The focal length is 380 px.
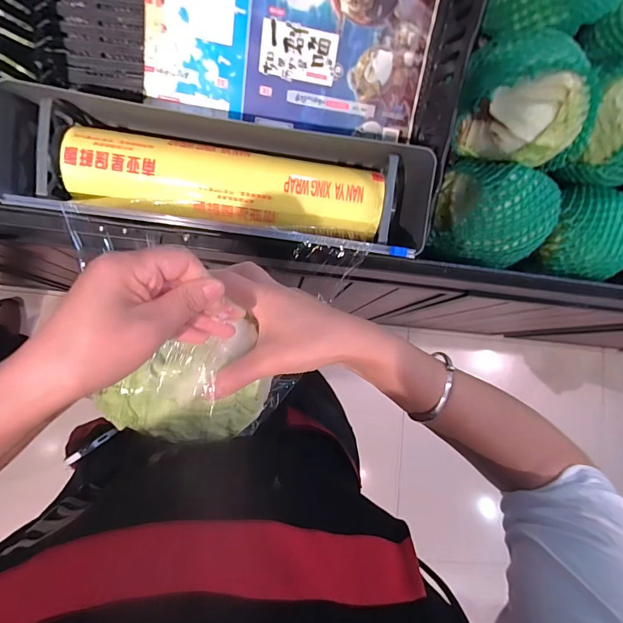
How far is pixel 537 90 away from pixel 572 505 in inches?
15.53

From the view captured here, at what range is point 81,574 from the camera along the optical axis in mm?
199

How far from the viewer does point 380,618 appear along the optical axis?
0.649ft

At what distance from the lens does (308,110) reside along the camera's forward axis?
533 millimetres

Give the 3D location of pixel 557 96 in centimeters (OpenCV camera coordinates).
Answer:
(25.8, -22.5, 39.8)

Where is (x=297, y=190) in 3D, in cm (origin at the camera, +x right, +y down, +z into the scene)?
(-1.6, -14.1, 44.9)

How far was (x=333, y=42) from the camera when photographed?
0.504 metres

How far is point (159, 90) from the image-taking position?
50.1 cm

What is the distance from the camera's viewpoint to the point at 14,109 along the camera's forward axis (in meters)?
0.421

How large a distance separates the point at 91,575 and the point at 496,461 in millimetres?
282

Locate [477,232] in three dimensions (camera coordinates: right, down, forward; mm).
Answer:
(202, -96, 465)

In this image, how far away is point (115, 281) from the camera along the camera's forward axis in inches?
8.82

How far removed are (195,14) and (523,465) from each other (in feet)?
1.964

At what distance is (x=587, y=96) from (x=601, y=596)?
1.520 feet

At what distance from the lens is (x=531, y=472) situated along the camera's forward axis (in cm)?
29.4

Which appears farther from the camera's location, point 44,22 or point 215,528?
point 44,22

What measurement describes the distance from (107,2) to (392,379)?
56.3 centimetres

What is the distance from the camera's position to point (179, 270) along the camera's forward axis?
9.91 inches

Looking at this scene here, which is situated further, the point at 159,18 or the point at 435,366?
the point at 159,18

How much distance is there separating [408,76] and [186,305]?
0.470 meters

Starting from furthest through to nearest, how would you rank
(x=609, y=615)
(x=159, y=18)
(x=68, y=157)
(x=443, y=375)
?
(x=159, y=18) > (x=68, y=157) > (x=443, y=375) > (x=609, y=615)

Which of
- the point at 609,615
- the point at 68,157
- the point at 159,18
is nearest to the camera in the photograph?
the point at 609,615

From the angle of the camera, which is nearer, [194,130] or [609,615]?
[609,615]
